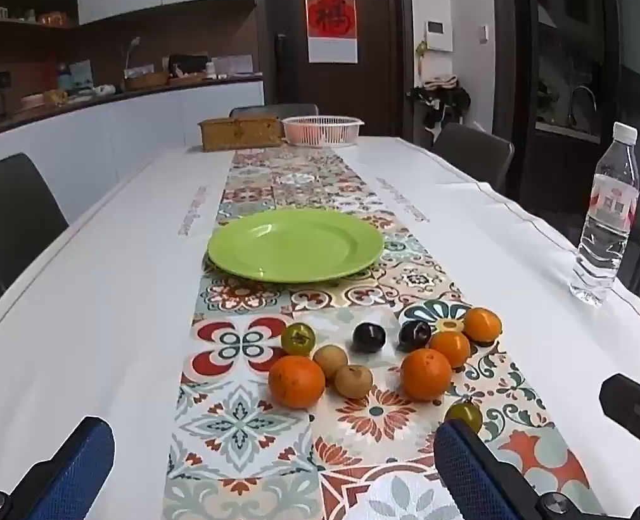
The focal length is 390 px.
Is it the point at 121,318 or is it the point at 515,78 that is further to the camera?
the point at 515,78

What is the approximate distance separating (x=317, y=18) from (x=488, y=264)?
2391 mm

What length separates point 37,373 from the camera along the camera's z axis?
283 mm

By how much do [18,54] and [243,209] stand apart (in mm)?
1957

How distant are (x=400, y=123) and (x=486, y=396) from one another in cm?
251.4

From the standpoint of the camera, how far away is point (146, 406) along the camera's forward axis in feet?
0.858

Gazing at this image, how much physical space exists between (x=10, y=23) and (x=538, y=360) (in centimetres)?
211.6

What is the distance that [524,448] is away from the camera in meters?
0.228

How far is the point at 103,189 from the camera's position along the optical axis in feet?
5.807

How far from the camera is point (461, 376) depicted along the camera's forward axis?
29.7 cm

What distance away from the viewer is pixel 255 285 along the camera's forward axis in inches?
16.75

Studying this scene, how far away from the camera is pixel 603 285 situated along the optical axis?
38.8 centimetres

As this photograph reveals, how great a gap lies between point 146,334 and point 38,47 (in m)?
2.361

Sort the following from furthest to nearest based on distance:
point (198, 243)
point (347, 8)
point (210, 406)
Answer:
point (347, 8) → point (198, 243) → point (210, 406)

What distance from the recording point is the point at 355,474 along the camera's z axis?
21.6 centimetres

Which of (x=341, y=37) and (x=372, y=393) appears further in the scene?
(x=341, y=37)

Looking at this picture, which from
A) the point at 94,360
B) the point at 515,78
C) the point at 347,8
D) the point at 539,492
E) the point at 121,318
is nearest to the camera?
the point at 539,492

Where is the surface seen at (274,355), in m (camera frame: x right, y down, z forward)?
(-0.038, 0.080, 0.321)

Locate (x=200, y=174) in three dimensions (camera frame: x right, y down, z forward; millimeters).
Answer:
(-284, -212, 901)

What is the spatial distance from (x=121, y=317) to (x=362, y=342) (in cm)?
24.9

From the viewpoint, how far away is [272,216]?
0.568m

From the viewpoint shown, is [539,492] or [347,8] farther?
[347,8]

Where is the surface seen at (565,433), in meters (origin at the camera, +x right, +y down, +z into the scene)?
(0.197, 0.124, 0.237)
